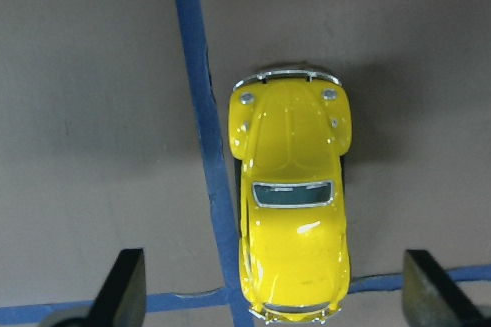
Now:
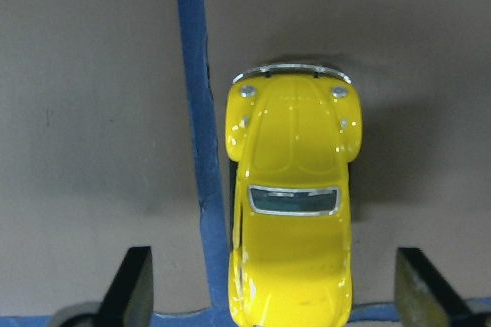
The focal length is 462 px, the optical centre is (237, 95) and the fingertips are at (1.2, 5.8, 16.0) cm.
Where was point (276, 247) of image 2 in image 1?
[279, 236]
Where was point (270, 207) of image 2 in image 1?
[272, 201]
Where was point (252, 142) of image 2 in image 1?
[253, 143]
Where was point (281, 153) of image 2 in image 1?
[280, 152]
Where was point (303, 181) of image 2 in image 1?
[300, 176]
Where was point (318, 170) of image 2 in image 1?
[313, 166]
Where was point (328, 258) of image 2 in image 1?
[326, 243]
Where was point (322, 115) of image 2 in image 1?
[314, 115]
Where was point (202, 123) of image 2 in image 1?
[207, 125]
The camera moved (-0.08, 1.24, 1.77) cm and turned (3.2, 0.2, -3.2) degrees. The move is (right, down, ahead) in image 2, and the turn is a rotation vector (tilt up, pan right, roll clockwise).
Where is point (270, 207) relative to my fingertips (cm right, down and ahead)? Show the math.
In image 1: (272, 201)
Lens distortion: small
Corrected for the turn = (272, 201) rotated by (-3.2, -0.2, 3.2) degrees = (264, 230)
Parallax in y = 230 - 207 = 23 px
Pixels from centre = 230 - 95 = 135 px
Depth = (focal length * move down - pixels from centre * move ahead) / parallax = (462 * 1.24 - 135 * 1.77) / 23 = (572.88 - 238.95) / 23 = 333.93 / 23 = 14.5 cm
Right of the camera = (x - centre x) * depth / focal length = (270 - 237) * 14.5 / 462 = 1.0 cm
Down from the camera = (y - centre y) * depth / focal length = (207 - 95) * 14.5 / 462 = 3.5 cm
Offset = (right, down, depth) - fingertips = (1.0, 3.5, 14.5) - (1.2, 5.8, 16.0) = (-0.2, -2.3, -1.5) cm
Would the fingertips close on that exact spot? no
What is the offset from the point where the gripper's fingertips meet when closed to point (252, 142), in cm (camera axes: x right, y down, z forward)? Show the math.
In image 1: (253, 143)
Lens distortion: small
Corrected for the turn = (253, 143) rotated by (-3.2, -0.2, 3.2) degrees = (248, 170)
Parallax in y = 170 - 142 = 28 px
Pixels from centre = 170 - 95 = 75 px
Depth = (focal length * move down - pixels from centre * move ahead) / parallax = (462 * 1.24 - 75 * 1.77) / 28 = (572.88 - 132.75) / 28 = 440.13 / 28 = 15.7 cm
Right of the camera = (x - centre x) * depth / focal length = (252 - 237) * 15.7 / 462 = 0.5 cm
Down from the camera = (y - centre y) * depth / focal length = (142 - 95) * 15.7 / 462 = 1.6 cm
Offset = (right, down, depth) - fingertips = (0.5, 1.6, 15.7) - (1.2, 5.8, 16.0) = (-0.7, -4.2, -0.3) cm
Would the fingertips close on that exact spot? no
